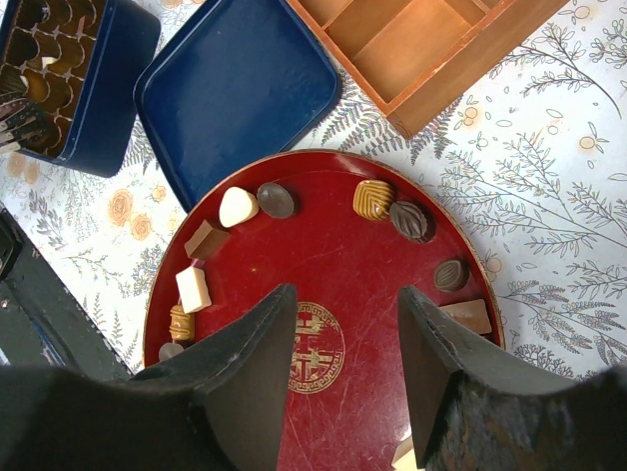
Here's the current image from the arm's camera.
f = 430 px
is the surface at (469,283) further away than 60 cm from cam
no

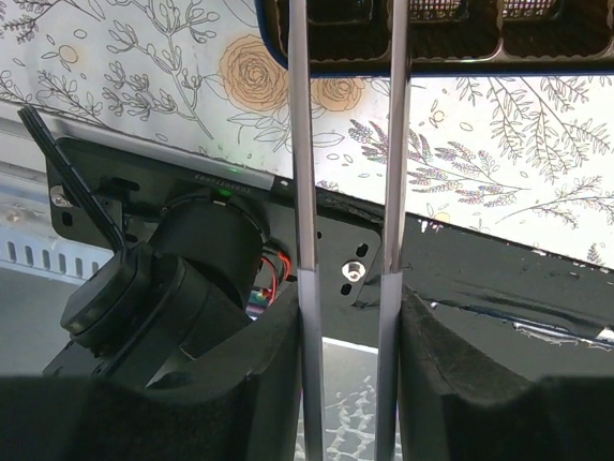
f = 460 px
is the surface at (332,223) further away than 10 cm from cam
yes

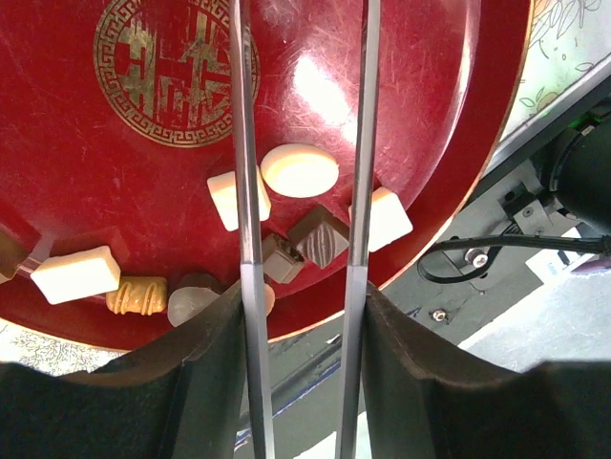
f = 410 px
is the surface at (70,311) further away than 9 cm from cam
yes

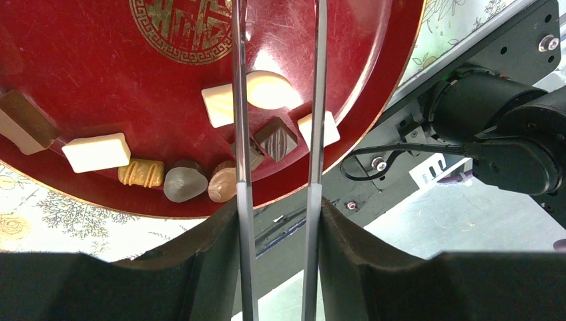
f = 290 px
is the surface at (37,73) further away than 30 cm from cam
no

